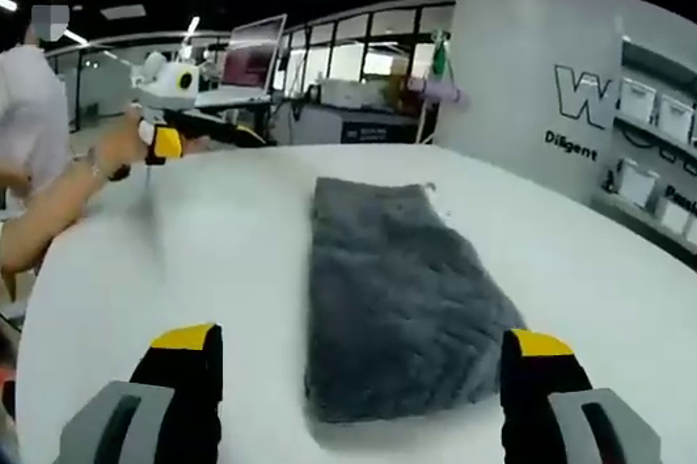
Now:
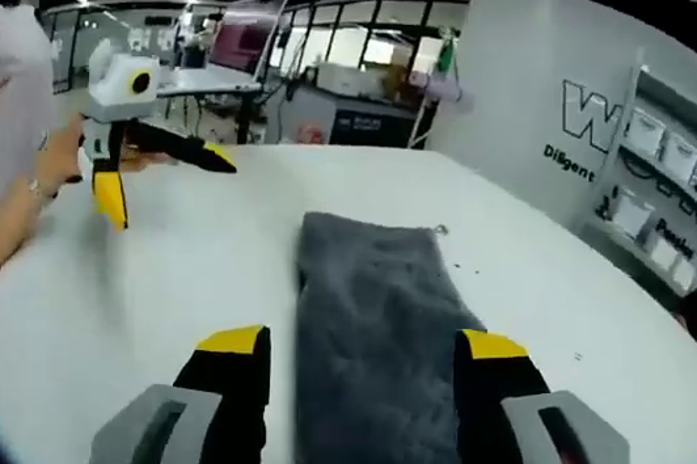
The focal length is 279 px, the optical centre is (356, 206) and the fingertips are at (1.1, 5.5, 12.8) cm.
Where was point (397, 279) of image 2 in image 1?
[395, 221]
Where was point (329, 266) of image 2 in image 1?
[336, 209]
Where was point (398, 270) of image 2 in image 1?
[393, 211]
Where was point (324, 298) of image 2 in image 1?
[333, 235]
